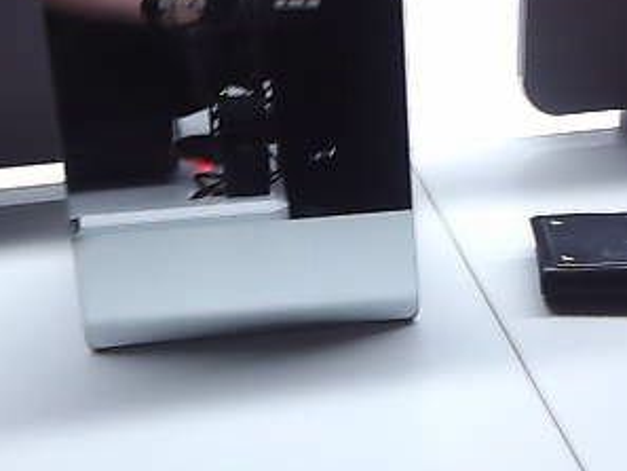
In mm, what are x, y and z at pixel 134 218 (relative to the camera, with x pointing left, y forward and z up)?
(103, 550, 10)

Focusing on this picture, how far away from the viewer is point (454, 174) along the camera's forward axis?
2.611 ft

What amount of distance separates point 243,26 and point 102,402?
0.723 ft

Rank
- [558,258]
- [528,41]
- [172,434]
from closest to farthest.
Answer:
[172,434] < [558,258] < [528,41]

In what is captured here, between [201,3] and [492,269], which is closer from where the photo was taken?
[201,3]

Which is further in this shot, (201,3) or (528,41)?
(528,41)

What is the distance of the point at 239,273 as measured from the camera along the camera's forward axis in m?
0.567

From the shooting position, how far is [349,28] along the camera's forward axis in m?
0.524

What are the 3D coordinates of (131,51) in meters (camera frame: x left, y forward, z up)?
(0.100, 0.521, 0.101)

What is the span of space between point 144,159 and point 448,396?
0.695 feet

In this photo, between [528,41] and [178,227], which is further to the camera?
[528,41]

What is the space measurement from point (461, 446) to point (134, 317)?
0.677 feet

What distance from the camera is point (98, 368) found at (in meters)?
0.564

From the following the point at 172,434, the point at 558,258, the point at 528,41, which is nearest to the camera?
the point at 172,434

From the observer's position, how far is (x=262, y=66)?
528 mm

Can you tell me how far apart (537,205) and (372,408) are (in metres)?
0.282

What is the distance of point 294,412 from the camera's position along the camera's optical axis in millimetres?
515

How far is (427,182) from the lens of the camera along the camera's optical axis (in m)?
0.781

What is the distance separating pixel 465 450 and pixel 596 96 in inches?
17.77

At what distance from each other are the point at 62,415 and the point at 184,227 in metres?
0.122

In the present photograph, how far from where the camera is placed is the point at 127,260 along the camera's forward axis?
559 mm

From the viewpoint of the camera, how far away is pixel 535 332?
1.882ft

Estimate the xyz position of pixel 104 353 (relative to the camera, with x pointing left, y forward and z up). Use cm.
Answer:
(12.5, 57.8, -7.0)
